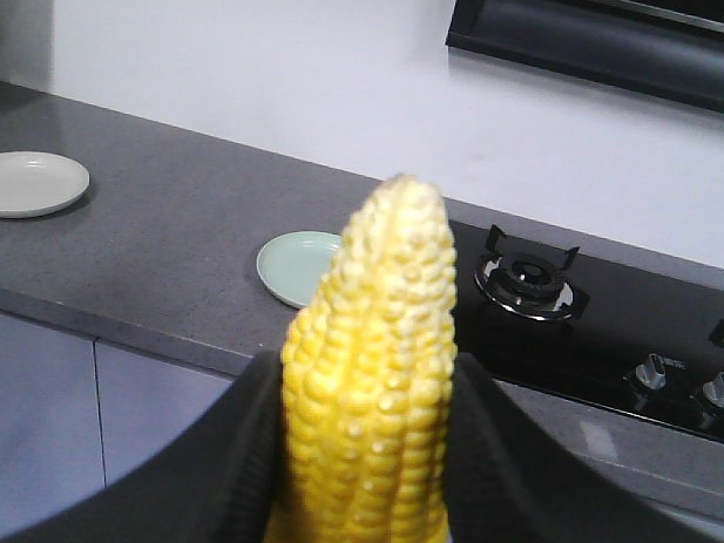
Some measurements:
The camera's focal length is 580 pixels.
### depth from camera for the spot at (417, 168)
~117.4 centimeters

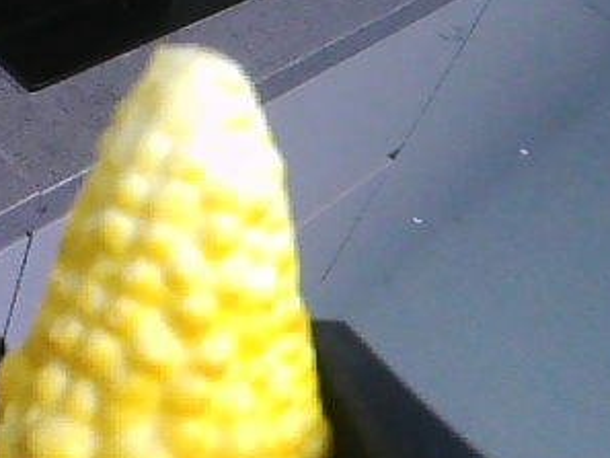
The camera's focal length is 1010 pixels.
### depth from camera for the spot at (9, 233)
~71.1 centimeters

